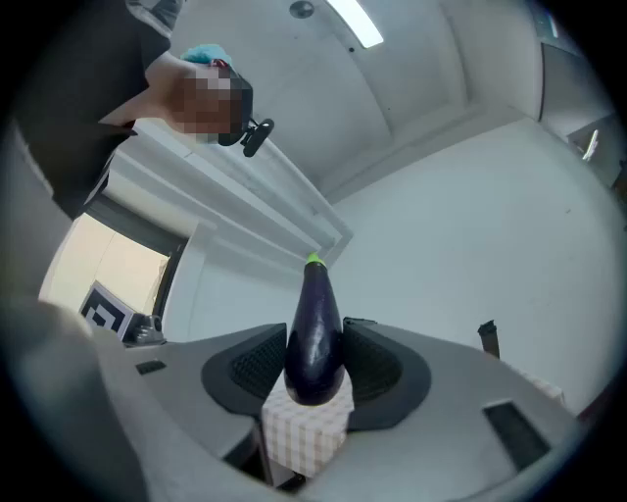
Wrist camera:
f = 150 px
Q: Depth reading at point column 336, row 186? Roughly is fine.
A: 2013 millimetres.
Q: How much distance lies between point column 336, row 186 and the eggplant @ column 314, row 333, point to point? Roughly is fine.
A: 2162 millimetres.
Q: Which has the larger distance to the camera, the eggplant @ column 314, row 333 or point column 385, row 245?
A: Point column 385, row 245.
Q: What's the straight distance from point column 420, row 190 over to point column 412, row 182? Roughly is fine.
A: 129 millimetres.
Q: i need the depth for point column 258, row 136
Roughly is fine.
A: 289 millimetres.
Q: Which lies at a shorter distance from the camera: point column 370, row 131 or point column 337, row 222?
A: Point column 337, row 222.
